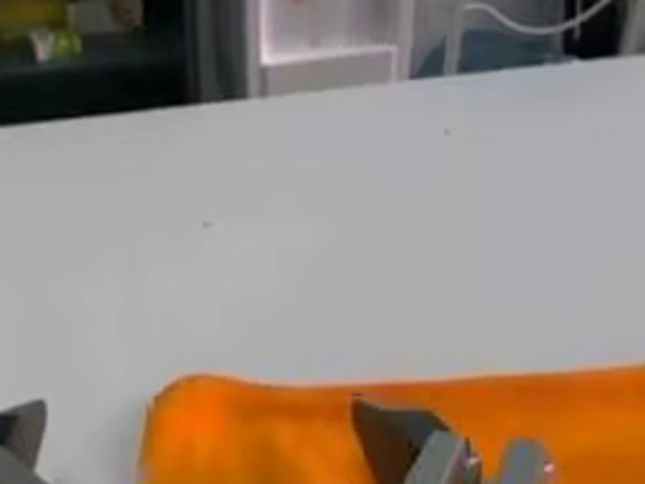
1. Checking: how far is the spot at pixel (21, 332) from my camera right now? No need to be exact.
~0.28 m
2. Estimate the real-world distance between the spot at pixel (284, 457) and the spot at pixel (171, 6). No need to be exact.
~1.53 m
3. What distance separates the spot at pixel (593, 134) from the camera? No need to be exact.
~0.41 m
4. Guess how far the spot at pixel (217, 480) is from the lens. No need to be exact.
~0.23 m
